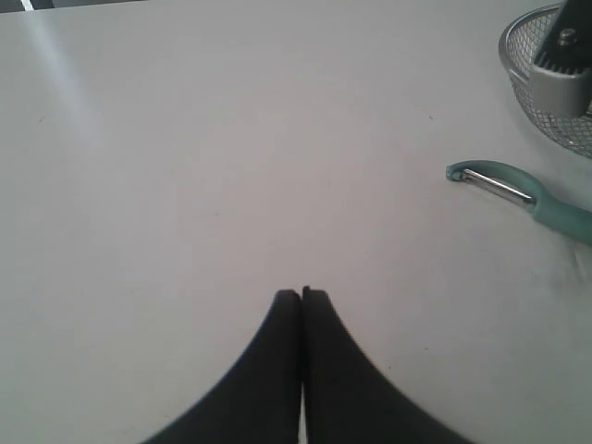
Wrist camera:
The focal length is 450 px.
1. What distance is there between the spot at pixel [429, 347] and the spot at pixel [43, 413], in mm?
Straight line: 198 millimetres.
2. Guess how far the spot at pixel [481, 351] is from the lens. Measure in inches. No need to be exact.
I'd say 9 inches.
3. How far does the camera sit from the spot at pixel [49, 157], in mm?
Looks like 391 millimetres.
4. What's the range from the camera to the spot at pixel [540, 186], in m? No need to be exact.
0.31 metres, roughly.
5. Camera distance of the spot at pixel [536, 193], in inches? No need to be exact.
Approximately 12 inches.
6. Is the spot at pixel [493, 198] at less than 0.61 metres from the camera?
yes
